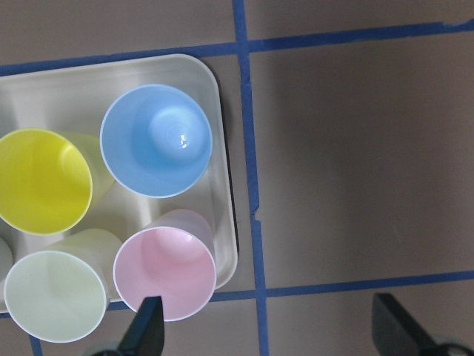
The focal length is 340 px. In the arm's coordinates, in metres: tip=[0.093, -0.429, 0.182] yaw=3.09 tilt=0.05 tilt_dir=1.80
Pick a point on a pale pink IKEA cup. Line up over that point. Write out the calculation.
Pale pink IKEA cup: pixel (165, 261)
Where the gripper would land: (250, 210)
Gap right in the image: about -0.086 m
Gap up in the image: about -0.049 m
Image right, in the arm's axes = (cos(yaw), sin(yaw)) = (cos(3.09), sin(3.09)) = (-0.999, 0.052)
Image up, in the arm's axes = (-sin(yaw), cos(yaw)) = (-0.052, -0.999)
Move = gap right * image right + gap up * image up = -0.086 * (-0.999, 0.052) + (-0.049) * (-0.052, -0.999) = (0.088, 0.044) m
New position = tip + move = (0.093, -0.429) + (0.088, 0.044) = (0.181, -0.385) m
Length of the move = sqrt(0.088^2 + 0.044^2) = 0.098 m
Lined up before moving (within 0.02 m)? 0.098 >= 0.02, so no
